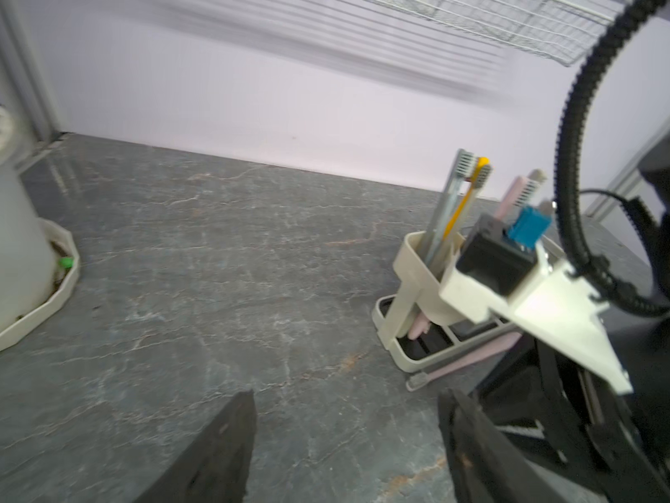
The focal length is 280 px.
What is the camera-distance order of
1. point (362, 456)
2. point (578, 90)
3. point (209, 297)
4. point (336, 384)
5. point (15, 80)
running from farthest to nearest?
1. point (15, 80)
2. point (209, 297)
3. point (336, 384)
4. point (362, 456)
5. point (578, 90)

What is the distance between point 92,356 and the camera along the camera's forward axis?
9.83 inches

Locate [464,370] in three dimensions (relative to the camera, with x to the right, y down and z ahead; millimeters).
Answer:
(145, 125, 313)

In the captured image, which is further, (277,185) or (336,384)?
(277,185)

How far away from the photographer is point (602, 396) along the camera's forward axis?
0.123m

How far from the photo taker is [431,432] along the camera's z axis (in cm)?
26.2

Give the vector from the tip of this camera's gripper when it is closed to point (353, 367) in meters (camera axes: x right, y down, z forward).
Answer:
(0.017, 0.062, 0.194)

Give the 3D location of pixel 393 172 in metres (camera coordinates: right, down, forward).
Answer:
(0.128, -0.159, 0.601)

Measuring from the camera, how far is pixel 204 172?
0.467 meters

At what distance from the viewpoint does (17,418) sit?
0.695 feet

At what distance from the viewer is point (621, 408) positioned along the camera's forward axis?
0.395 feet

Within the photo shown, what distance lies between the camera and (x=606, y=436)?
11.7 cm

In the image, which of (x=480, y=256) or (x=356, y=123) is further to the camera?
(x=356, y=123)

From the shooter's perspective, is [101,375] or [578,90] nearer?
[578,90]

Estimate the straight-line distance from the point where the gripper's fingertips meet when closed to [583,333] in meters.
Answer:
0.118

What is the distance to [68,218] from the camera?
346mm

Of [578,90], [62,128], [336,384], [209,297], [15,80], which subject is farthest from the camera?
[62,128]

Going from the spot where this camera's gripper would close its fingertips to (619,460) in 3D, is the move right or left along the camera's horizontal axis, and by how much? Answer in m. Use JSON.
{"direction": "right", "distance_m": 0.115}

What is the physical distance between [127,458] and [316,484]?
5.42 inches

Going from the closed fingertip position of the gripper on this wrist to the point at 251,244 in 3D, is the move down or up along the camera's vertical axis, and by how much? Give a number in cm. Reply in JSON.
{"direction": "up", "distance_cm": 5.8}

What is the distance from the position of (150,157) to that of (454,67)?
53.8 cm

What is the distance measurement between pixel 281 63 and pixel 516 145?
1.647 ft

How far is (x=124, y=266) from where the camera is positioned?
31.7 cm

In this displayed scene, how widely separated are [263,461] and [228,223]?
10.79 inches

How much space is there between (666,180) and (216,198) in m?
0.447

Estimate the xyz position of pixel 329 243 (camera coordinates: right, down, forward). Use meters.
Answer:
(-0.007, -0.011, 0.413)

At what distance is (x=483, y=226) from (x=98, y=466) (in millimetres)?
292
